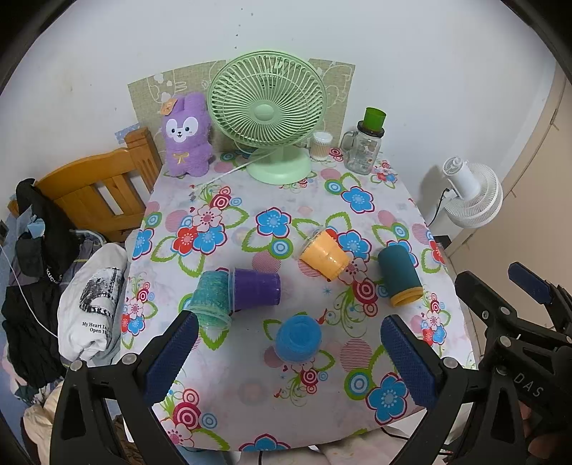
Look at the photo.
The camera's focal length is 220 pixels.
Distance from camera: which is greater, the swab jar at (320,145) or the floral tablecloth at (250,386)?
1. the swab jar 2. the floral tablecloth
1
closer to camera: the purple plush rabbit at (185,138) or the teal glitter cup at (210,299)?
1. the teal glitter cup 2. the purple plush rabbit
1
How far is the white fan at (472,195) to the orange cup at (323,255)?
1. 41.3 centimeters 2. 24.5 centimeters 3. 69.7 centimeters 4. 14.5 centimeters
3
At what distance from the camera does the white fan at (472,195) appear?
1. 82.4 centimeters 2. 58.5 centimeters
2
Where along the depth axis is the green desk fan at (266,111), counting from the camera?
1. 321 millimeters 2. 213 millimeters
1
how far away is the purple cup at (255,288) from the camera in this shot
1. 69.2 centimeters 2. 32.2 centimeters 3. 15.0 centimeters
2
